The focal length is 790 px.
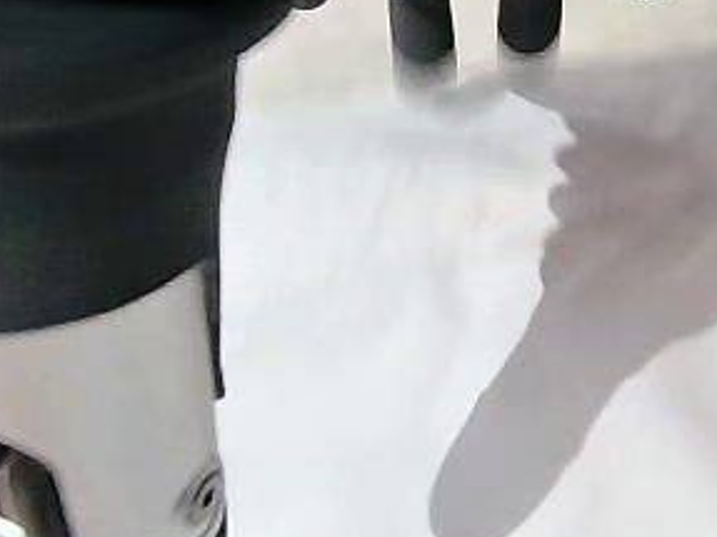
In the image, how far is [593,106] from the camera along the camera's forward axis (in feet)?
0.704

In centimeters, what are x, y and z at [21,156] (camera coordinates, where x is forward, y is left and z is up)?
(5.5, 2.3, 0.8)

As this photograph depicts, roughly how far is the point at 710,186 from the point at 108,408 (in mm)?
177

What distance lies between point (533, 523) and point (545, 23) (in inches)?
4.62

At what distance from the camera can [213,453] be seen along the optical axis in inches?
3.29

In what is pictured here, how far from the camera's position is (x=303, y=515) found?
20.1 cm

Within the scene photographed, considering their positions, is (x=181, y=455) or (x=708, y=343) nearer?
(x=181, y=455)

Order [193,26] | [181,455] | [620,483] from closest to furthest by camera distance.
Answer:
[193,26], [181,455], [620,483]

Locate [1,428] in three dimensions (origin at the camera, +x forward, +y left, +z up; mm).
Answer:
(70, 29, -13)

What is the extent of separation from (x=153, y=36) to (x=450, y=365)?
0.523 ft

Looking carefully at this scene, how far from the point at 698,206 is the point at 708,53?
0.155 ft

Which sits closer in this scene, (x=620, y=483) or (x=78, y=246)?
(x=78, y=246)

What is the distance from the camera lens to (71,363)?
0.220ft

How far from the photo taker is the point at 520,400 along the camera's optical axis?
0.646 feet

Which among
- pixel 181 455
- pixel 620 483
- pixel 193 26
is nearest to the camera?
pixel 193 26

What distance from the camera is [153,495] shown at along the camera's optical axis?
79mm

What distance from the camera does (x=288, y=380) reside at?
0.210 metres

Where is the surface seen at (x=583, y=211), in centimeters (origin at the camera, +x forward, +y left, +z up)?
(20.7, -6.1, 1.5)

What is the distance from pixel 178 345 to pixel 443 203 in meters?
0.151

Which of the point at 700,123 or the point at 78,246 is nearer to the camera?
the point at 78,246

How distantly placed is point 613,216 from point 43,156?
174mm

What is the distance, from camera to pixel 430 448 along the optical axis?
198 mm

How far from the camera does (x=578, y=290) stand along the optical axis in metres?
0.201
